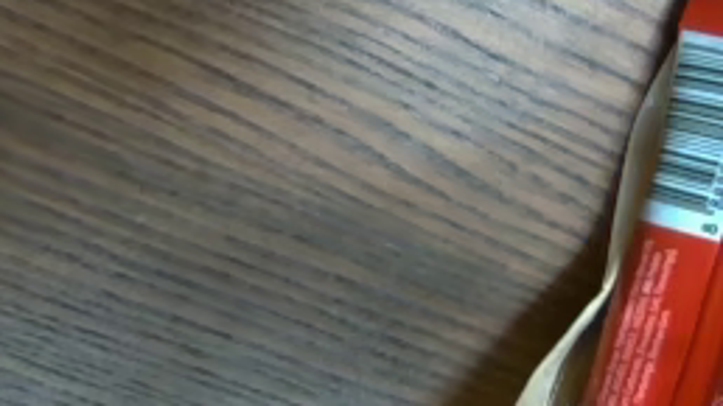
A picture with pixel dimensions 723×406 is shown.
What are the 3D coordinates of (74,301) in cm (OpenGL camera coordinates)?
(-5.2, -1.8, -16.3)

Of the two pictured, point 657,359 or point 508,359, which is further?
point 508,359

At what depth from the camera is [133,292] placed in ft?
0.54

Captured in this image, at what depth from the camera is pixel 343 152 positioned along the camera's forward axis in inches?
6.36

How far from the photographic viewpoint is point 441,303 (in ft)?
0.56

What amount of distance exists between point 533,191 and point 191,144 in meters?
0.06

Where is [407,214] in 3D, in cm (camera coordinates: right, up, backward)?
(0.8, -0.2, -16.5)

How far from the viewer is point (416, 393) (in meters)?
0.17

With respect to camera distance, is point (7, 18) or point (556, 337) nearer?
point (7, 18)

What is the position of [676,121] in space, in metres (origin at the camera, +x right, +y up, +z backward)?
(0.053, 0.014, -0.155)

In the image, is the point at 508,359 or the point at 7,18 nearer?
the point at 7,18

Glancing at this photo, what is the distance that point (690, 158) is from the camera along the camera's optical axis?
15.3cm

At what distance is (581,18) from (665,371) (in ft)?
0.20

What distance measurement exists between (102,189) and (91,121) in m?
0.01

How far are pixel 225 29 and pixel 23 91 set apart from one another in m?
0.04

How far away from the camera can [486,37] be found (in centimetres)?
15.9

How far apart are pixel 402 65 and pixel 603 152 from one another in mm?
40

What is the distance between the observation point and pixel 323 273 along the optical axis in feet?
0.55

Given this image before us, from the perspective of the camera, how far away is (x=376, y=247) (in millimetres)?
166

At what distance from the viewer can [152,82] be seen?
0.15 m

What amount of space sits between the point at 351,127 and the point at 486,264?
36 mm
